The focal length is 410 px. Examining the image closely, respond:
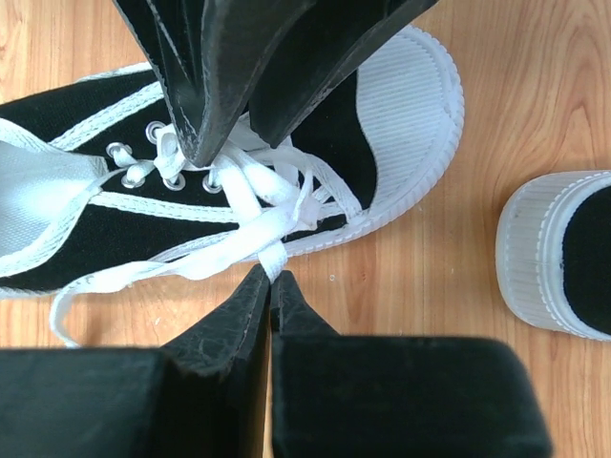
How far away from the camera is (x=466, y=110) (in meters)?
0.208

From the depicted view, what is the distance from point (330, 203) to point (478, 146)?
3.66 inches

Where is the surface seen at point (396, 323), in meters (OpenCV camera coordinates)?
(0.046, 0.049, 0.212)

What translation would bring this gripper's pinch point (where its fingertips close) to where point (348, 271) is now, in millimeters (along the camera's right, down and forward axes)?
(34, 4, 61)

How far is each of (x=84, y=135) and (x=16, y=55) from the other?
0.111 m

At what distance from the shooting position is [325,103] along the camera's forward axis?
0.167 metres

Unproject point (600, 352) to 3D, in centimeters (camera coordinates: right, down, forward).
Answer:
(15.1, 6.3, 21.4)

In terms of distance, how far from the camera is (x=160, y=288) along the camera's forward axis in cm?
20.9

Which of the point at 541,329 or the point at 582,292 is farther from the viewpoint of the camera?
the point at 541,329

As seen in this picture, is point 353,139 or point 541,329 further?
point 541,329

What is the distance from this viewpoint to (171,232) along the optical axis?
0.507 feet

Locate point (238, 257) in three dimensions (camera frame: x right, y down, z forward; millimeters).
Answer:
(-21, 9, 130)

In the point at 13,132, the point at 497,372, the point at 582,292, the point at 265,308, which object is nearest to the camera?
the point at 497,372

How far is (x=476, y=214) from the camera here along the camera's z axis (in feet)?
0.690

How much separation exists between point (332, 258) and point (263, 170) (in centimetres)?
8.6

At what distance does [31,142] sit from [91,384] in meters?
0.131

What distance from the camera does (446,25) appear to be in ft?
0.676

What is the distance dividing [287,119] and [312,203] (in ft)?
0.108

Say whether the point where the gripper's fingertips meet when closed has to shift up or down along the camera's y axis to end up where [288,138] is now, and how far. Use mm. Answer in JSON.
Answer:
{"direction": "up", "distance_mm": 53}

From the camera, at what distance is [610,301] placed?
14.9 centimetres

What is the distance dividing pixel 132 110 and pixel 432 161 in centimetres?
11.9

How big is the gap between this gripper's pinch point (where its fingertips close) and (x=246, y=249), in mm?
25

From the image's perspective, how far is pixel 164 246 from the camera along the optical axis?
0.155 metres

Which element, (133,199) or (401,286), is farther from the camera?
(401,286)

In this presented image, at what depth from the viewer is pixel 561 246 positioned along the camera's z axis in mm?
163

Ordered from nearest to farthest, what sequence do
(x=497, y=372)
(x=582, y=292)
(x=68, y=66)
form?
(x=497, y=372), (x=582, y=292), (x=68, y=66)

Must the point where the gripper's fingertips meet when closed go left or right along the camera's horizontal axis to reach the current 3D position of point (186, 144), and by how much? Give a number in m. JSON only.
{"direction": "left", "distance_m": 0.026}
